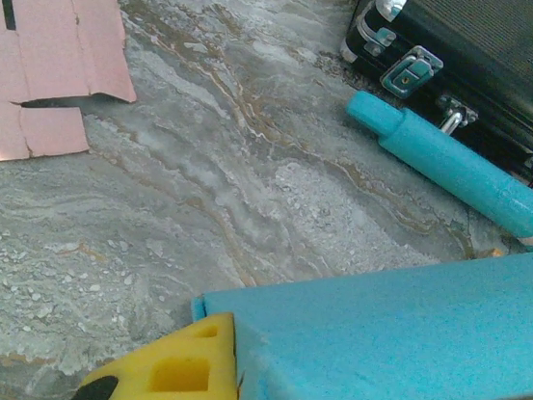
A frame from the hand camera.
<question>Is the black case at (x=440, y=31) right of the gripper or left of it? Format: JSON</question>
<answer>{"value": "right"}</answer>
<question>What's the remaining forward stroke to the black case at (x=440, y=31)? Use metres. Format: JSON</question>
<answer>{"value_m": 0.218}</answer>
